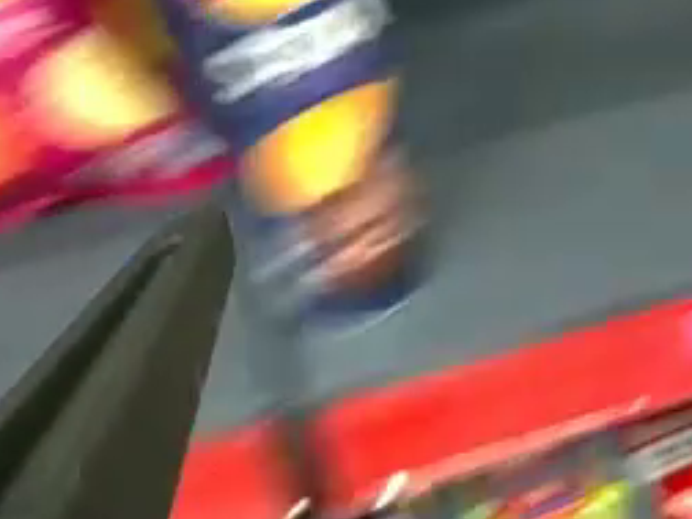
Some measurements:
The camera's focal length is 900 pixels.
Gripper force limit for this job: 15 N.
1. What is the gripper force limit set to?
The gripper force limit is 15 N.
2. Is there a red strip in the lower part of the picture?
Yes, there is.
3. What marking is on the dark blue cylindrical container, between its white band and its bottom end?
A yellow-orange rounded patch
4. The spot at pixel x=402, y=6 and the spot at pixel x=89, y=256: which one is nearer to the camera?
spot at pixel x=89, y=256
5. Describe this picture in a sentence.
A blurry close-up shows a dark gripper finger beside a dark blue cylindrical container and a pink package, with a grey surface and a red strip behind them.
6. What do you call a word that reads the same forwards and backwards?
A word that reads the same both ways is called a palindrome.
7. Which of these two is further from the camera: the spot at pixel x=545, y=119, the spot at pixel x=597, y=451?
spot at pixel x=597, y=451
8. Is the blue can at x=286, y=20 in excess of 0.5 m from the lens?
No.
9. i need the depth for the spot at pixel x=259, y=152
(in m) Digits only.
0.331
